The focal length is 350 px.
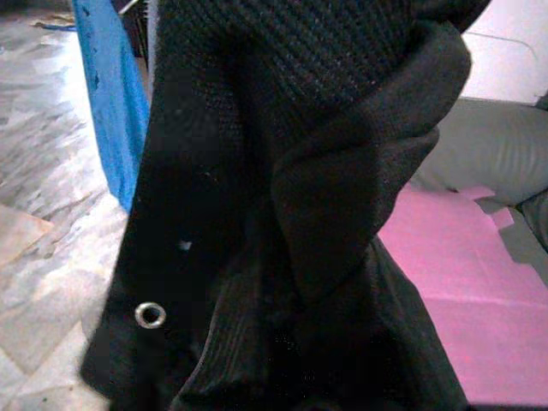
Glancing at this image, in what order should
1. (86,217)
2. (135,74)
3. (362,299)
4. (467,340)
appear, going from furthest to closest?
(86,217)
(135,74)
(467,340)
(362,299)

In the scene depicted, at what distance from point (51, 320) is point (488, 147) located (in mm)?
1129

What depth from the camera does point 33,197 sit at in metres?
1.220

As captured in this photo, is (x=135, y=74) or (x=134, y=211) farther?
(x=135, y=74)

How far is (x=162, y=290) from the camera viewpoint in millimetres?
94

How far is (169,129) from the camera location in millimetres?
71

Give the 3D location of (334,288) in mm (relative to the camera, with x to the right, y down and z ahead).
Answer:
(10, 15, 60)

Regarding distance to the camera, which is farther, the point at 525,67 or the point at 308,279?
the point at 525,67

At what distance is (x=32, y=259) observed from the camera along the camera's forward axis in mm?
1028

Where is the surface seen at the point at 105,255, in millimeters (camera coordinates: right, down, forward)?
(-521, 167, 1065)

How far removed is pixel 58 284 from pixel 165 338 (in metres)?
1.064

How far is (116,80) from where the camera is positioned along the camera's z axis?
671 millimetres

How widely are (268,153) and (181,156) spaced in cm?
2.1

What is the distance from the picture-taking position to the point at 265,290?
65 mm

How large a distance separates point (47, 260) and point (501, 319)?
3.726 ft

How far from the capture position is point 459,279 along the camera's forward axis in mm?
570

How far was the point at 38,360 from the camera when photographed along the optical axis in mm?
823

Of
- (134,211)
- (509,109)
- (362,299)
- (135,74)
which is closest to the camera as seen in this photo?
(362,299)

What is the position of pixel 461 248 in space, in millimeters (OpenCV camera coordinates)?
(334, 85, 625)

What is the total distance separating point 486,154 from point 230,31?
83.4cm

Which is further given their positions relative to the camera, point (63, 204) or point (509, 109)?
point (63, 204)

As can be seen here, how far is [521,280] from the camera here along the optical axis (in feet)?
1.983

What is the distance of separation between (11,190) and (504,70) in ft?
5.054
